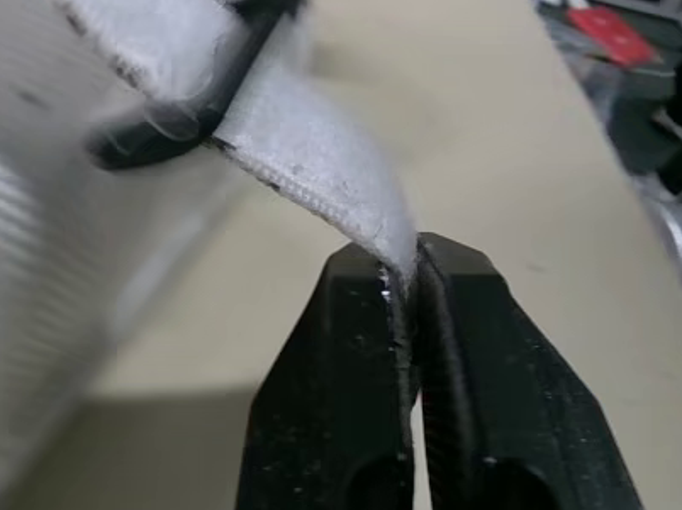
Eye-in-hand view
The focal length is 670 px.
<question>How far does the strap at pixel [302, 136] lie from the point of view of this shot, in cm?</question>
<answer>Approx. 7.3 centimetres.</answer>
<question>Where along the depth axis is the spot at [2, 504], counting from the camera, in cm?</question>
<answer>Approx. 8.7 centimetres.</answer>
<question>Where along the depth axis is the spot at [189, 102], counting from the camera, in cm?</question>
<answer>Approx. 6.4 centimetres.</answer>
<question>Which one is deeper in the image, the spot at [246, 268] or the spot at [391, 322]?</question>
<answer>The spot at [246, 268].</answer>
